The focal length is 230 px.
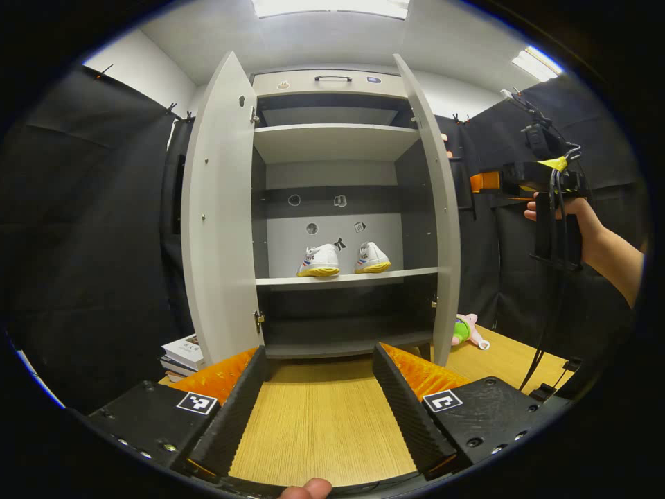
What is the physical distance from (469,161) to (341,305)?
3.421 feet

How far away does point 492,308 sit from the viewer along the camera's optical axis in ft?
3.103

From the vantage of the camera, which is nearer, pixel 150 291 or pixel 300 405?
pixel 300 405

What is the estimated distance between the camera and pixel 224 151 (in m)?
0.328

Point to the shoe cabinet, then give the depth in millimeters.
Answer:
[332, 84], 490 millimeters

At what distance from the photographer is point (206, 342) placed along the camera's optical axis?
0.240m

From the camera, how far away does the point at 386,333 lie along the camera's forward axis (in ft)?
1.790

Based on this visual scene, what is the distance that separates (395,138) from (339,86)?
0.250 metres

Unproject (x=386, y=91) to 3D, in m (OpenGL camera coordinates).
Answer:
(0.170, 0.551, -0.502)

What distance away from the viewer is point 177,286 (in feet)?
2.703

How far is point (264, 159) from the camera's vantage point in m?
0.661

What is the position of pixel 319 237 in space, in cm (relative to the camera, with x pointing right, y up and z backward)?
(-4.2, 4.6, -73.0)

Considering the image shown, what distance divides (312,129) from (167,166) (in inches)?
33.13

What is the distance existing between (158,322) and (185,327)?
165 millimetres

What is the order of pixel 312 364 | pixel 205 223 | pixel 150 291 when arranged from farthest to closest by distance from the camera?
pixel 150 291
pixel 312 364
pixel 205 223

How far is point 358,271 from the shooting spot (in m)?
0.556

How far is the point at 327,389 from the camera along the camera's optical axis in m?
0.430

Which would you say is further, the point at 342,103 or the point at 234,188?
the point at 342,103
